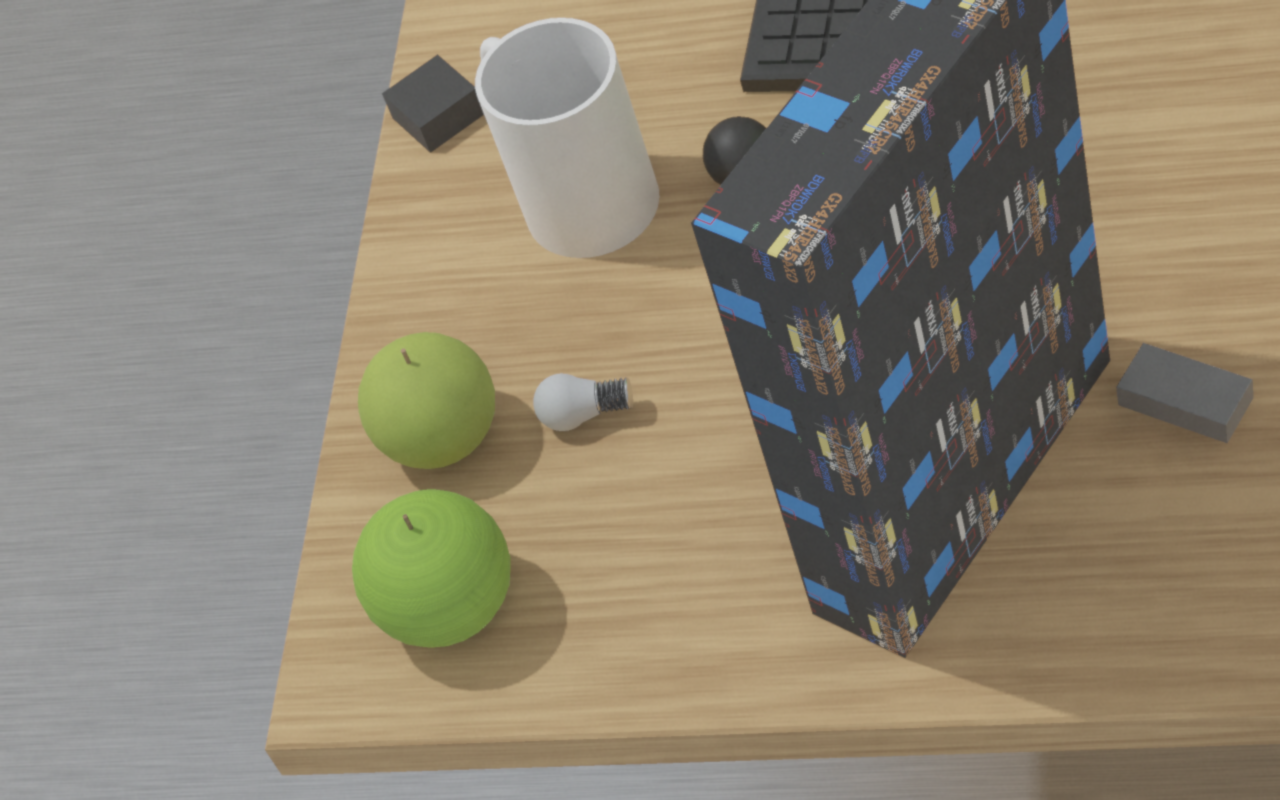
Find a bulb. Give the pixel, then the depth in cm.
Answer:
(578, 400), 132.8 cm

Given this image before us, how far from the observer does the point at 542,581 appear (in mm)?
1295

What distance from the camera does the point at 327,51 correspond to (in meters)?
2.675

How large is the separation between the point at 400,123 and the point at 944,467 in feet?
1.523

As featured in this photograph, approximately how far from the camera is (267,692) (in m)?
2.218

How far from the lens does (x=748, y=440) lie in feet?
4.328

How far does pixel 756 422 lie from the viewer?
3.690 feet

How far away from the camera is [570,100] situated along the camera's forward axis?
1.421 metres

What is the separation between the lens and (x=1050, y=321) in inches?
47.93

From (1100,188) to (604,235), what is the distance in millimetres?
262

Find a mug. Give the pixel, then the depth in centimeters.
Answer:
(574, 154), 135.2 centimeters

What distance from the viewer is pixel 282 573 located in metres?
2.290

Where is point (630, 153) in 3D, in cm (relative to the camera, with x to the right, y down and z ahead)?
(-0.5, -13.0, 138.0)

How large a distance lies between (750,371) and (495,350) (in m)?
0.324

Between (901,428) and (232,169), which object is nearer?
(901,428)

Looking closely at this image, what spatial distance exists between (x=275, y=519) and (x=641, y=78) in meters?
0.945

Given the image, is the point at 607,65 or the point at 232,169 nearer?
the point at 607,65

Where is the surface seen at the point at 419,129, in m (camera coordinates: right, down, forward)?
(-0.124, -0.152, 1.474)

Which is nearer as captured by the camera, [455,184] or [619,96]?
[619,96]
